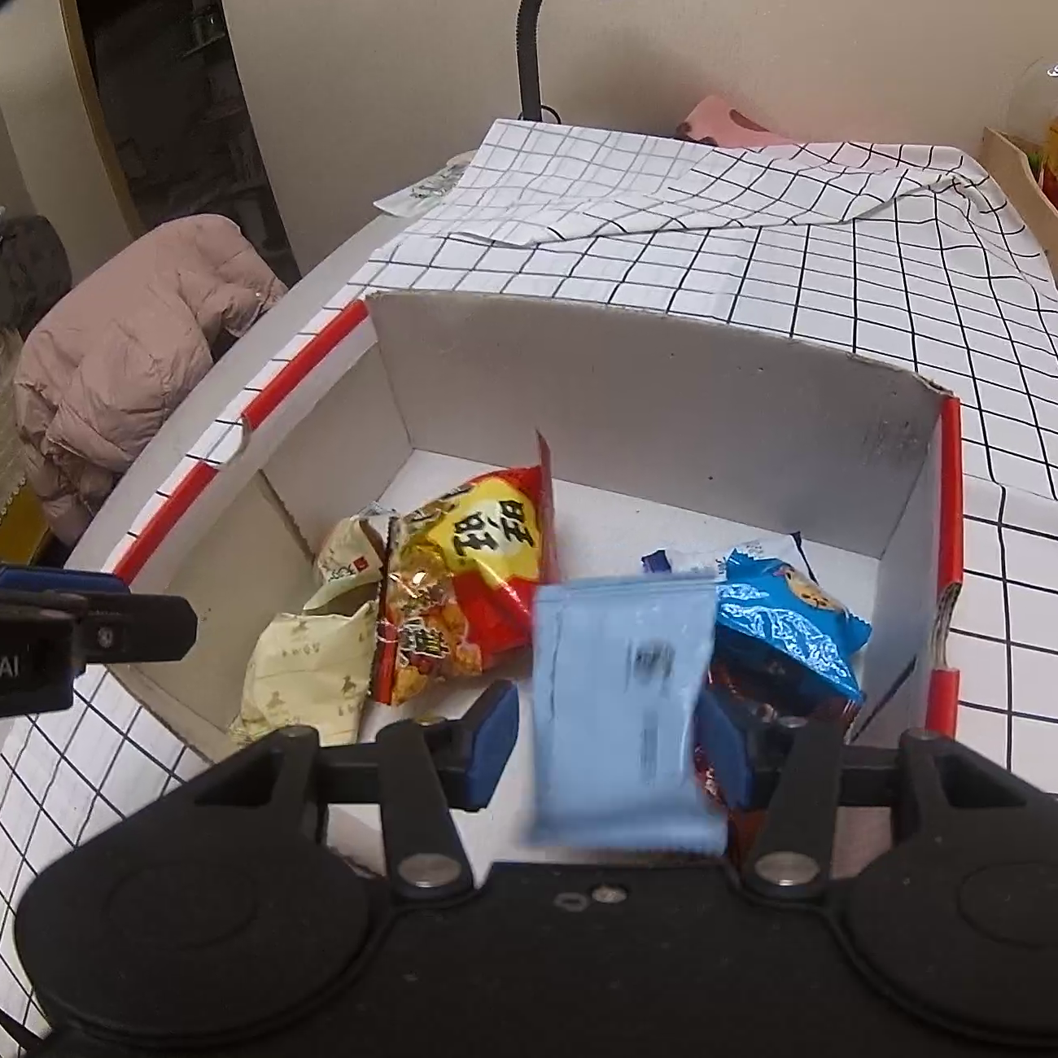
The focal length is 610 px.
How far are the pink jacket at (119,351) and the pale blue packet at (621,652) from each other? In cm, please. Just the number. 97.5
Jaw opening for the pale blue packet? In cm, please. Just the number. 3.9
